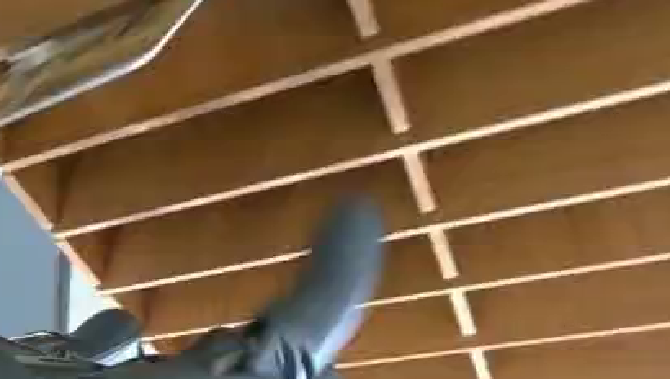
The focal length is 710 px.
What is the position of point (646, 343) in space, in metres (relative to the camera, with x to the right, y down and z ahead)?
(0.090, 0.046, 0.230)

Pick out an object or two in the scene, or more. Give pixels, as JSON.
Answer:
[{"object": "thin card", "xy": [43, 71]}]

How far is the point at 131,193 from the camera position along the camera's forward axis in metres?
0.187

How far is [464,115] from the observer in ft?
0.544

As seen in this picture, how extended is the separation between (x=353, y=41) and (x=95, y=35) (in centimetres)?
5.5

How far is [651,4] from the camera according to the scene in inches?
6.45

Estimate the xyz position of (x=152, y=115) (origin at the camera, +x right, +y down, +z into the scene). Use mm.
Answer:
(-43, -18, 163)

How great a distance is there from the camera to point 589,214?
0.198 m

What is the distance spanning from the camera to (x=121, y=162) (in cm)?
19.3

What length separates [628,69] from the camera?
159mm

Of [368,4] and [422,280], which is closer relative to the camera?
[368,4]

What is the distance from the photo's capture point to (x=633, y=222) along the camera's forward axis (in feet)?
0.637

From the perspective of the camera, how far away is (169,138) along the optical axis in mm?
191

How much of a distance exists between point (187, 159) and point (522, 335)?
0.107 m

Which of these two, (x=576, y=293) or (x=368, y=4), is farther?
(x=576, y=293)

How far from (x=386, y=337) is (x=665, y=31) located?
0.114m

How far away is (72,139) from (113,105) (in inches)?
0.54
